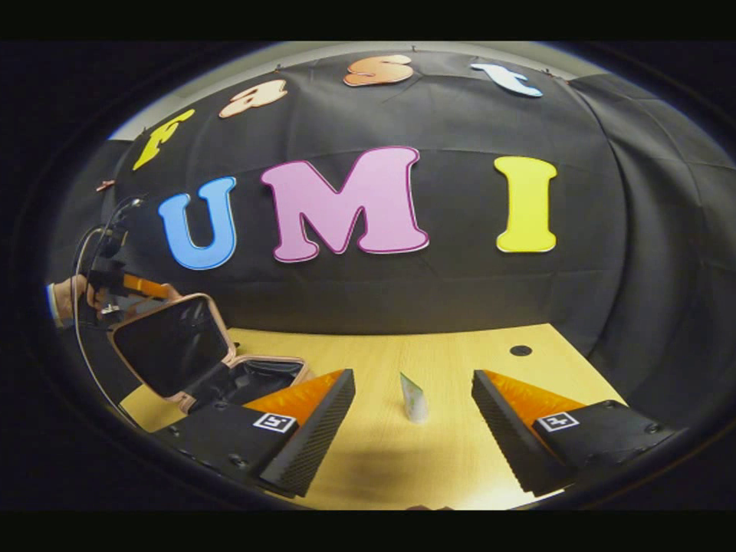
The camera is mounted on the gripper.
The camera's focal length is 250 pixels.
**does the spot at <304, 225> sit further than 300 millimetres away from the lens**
Yep

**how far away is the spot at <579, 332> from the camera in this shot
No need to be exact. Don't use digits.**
Five hundred seventy-six millimetres

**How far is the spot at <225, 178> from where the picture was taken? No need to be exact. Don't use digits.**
Five hundred thirty-one millimetres

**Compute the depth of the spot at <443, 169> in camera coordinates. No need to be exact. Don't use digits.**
Four hundred seventy-eight millimetres

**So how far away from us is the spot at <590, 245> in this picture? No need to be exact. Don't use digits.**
Four hundred seventy-five millimetres

